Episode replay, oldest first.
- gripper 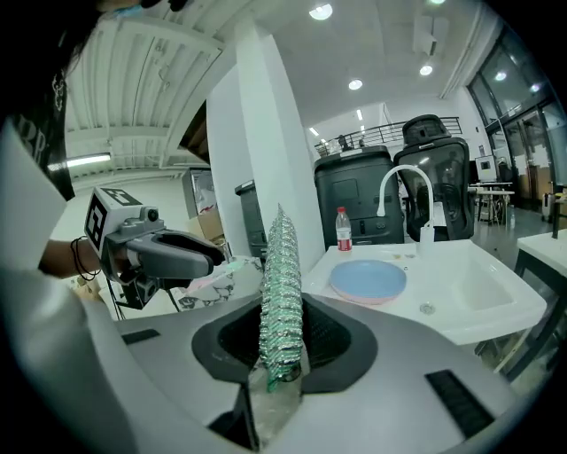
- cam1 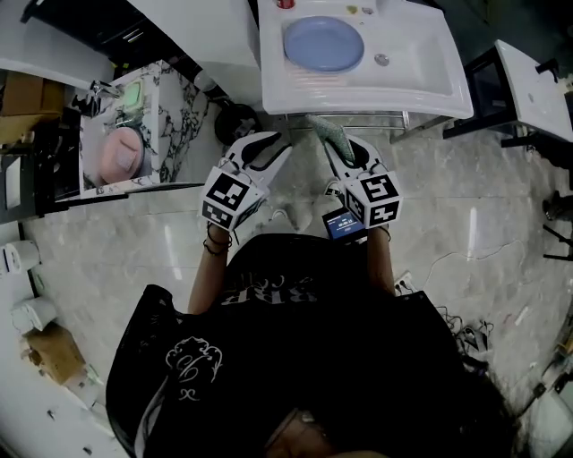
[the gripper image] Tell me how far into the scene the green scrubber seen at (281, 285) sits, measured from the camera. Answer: 0.07 m
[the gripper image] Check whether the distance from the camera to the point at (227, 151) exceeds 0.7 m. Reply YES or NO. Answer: YES
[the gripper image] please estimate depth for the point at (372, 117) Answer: 4.13 m
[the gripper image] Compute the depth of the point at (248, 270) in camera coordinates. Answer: 0.68 m
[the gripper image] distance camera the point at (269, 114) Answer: 0.50 m
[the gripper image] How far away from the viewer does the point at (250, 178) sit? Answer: 1.44 m
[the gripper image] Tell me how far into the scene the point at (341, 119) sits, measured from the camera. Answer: 4.62 m
